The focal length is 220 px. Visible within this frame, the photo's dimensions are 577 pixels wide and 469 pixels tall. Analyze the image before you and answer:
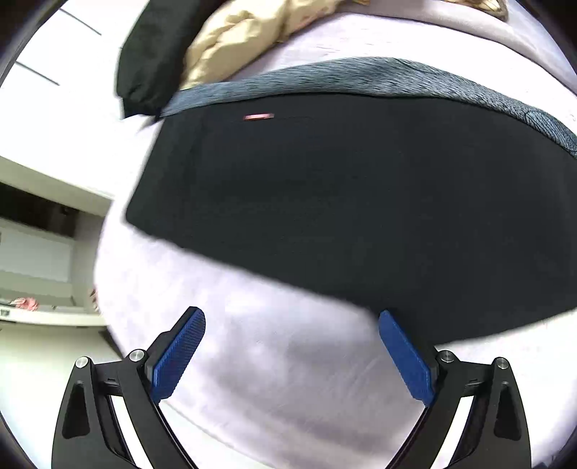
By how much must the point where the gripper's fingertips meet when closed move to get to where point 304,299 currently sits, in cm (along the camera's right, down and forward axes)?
(1.1, 0.4, 2.3)

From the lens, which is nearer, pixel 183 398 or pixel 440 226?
pixel 440 226

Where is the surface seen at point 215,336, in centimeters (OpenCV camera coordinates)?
(-6.6, 8.1, 17.5)

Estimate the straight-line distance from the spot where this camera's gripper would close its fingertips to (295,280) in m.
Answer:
0.02

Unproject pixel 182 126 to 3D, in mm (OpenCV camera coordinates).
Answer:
(-122, -133, 204)

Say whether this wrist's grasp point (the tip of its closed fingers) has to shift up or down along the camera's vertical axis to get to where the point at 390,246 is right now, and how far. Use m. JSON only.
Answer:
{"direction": "up", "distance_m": 0.033}

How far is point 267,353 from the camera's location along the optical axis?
0.16 metres

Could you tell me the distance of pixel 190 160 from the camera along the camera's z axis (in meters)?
0.20

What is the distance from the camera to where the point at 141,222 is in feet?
0.70

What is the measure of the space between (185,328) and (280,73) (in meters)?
0.22

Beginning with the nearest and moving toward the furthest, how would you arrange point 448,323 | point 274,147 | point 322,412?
point 448,323 → point 322,412 → point 274,147

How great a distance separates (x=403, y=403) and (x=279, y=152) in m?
0.22

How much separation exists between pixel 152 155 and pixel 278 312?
23.4cm

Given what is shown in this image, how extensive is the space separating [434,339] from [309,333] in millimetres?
87

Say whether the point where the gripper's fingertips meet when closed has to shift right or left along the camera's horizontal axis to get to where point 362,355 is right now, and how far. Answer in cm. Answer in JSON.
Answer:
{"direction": "right", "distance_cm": 5.0}

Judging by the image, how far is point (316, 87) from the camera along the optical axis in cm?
16.0

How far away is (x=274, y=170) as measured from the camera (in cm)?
16.8

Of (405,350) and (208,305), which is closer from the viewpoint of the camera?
(405,350)

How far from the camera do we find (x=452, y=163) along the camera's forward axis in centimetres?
11.7

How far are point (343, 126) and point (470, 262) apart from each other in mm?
135

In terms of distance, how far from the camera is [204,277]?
188mm

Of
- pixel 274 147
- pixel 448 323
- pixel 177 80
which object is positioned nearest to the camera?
pixel 448 323

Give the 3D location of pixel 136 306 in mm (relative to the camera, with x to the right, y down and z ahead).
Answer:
(-191, 77, 219)

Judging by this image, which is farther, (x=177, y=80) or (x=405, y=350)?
(x=177, y=80)

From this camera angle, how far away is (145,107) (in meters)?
0.22

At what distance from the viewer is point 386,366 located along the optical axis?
12.4 centimetres

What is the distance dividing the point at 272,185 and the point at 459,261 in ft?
0.47
